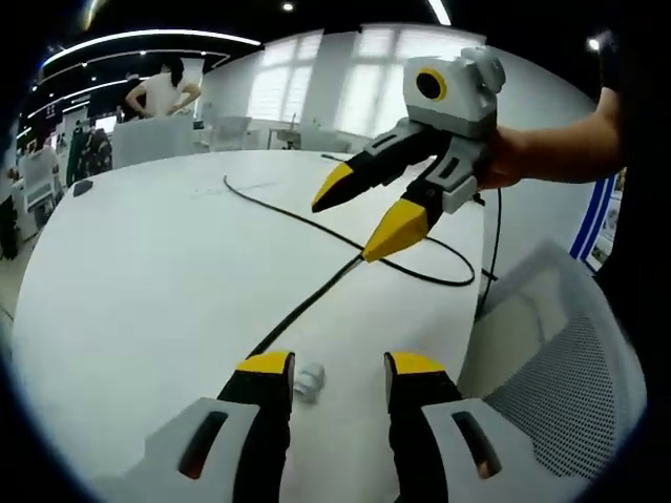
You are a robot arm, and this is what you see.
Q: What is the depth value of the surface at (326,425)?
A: approx. 13.4cm
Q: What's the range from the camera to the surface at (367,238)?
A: approx. 42.9cm
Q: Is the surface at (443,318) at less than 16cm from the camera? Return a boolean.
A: false
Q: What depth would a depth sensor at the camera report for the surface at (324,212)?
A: approx. 49.7cm
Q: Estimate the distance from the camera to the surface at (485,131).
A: approx. 12.7cm
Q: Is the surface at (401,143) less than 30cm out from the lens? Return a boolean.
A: true
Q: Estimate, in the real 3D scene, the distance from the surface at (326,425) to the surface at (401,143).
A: approx. 24.2cm
